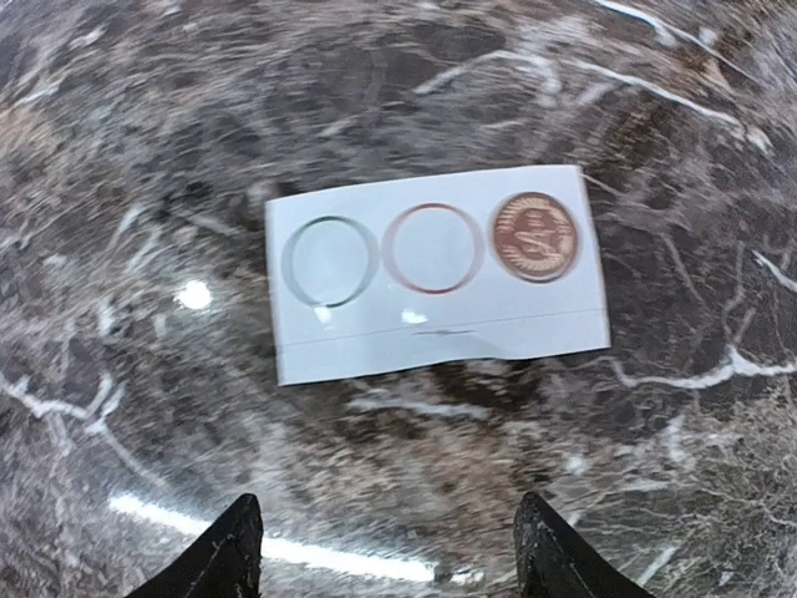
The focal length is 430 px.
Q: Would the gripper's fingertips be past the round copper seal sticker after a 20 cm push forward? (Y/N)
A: Y
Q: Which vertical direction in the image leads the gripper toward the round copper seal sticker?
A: up
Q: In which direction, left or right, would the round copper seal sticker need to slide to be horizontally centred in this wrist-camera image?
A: left
